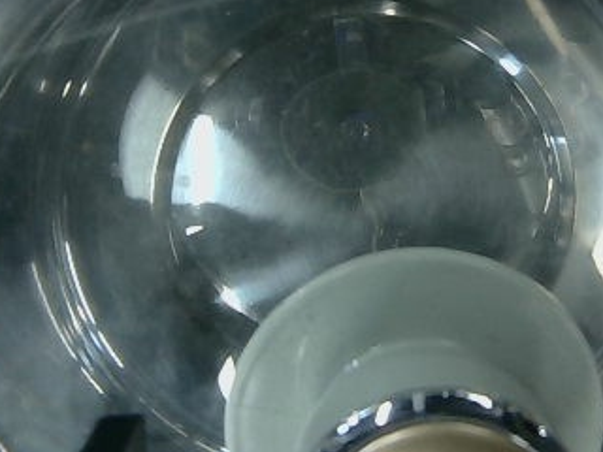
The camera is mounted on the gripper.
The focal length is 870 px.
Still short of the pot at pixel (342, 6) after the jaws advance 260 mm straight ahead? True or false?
false
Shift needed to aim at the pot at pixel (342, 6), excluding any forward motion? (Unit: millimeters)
12 mm left and 79 mm up
